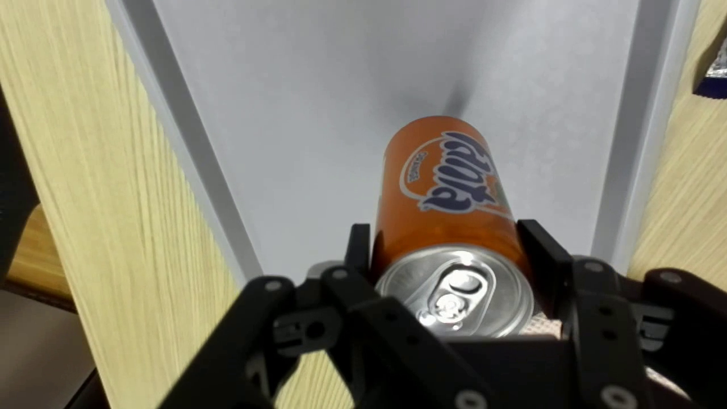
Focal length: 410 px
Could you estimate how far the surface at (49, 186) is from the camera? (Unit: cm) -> ~35.7 centimeters
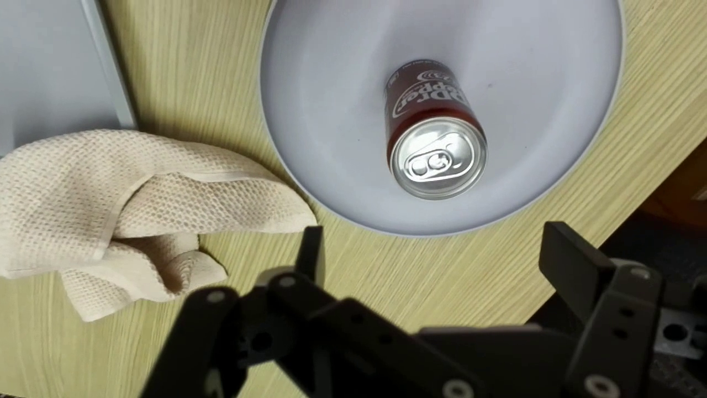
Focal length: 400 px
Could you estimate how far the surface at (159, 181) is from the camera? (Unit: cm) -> ~35.0 centimeters
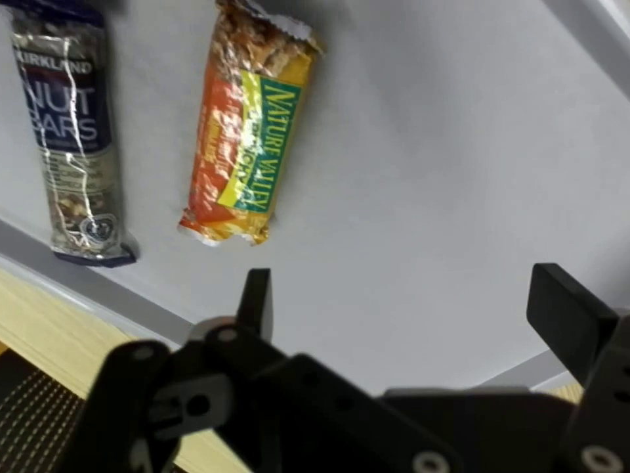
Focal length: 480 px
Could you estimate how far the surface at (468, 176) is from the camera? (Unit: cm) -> ~23.8 centimeters
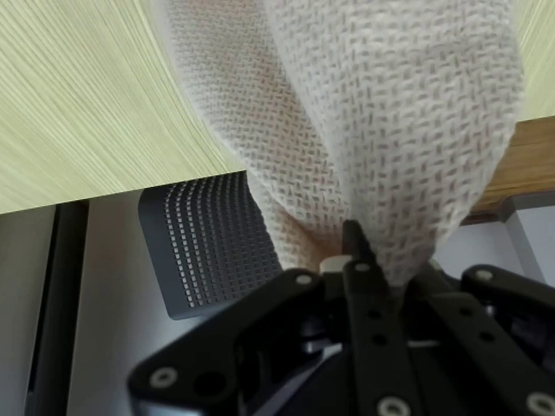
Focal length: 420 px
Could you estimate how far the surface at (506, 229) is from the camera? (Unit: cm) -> ~263.1 centimeters
